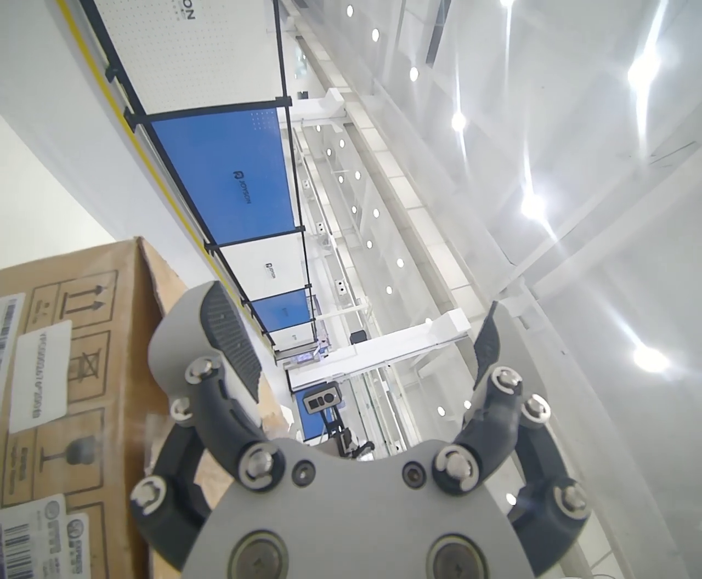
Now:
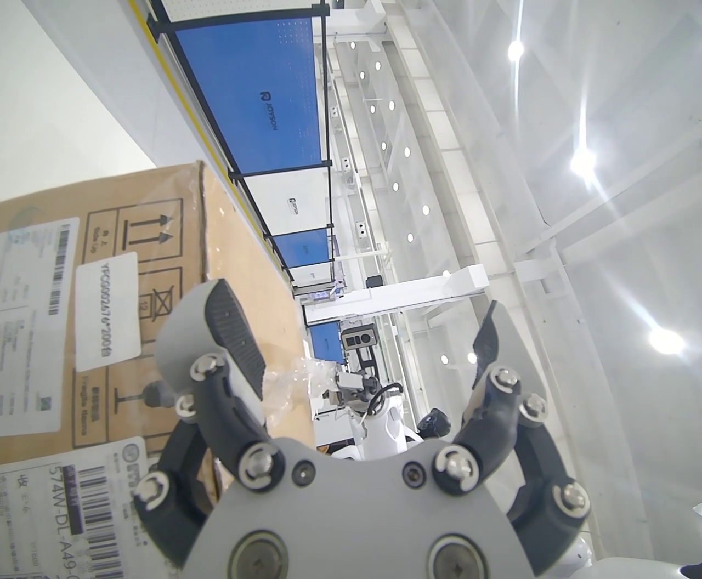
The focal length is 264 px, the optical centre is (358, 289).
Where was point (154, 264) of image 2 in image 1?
[86, 329]
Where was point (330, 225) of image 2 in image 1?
[308, 285]
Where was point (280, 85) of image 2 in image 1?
[252, 165]
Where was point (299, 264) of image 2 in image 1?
[279, 327]
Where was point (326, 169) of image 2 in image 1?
[299, 234]
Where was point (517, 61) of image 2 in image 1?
[461, 131]
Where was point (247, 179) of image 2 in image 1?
[223, 249]
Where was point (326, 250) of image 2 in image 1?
[306, 310]
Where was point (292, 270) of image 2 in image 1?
[272, 333]
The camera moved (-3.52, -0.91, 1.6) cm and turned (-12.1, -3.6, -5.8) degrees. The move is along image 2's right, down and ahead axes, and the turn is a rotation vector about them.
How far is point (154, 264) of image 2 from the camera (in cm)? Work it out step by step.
Same point in image 1: (86, 329)
Lens distortion: too large to triangulate
Depth by eye ~ 11.8 cm
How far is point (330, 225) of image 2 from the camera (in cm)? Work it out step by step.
Same point in image 1: (308, 285)
Lens distortion: small
Corrected for the turn = (308, 285) rotated by (12.1, 3.6, 5.8) degrees = (327, 224)
Shift in x = 327 - 330 = -3 px, too small to triangulate
Depth by eye ~ 389.4 cm
